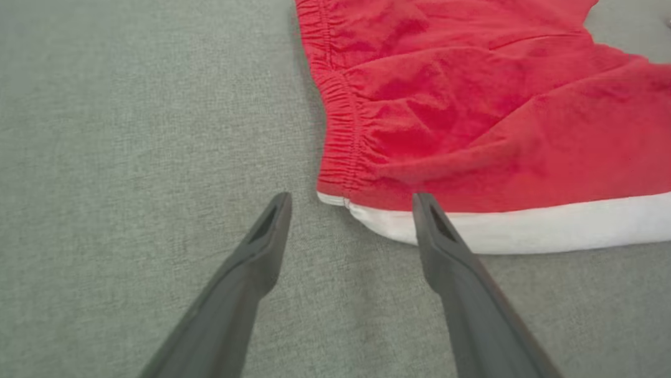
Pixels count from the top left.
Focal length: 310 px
What's the z-distance of pixel (410, 305) from the camera, in centimetres? Round it. Number only. 14
Less than 30 cm from the camera: is that where pixel (323, 62) is? (yes/no) yes
Order pixel (255, 253) and pixel (92, 119) by distance to the camera: which is closest? pixel (255, 253)
Am I right that pixel (156, 75) is closer to the camera than pixel (404, 199), or not? (yes/no) no
Can you tell how far pixel (194, 153) is from the camera, in centimetres? Round it. Number only. 16
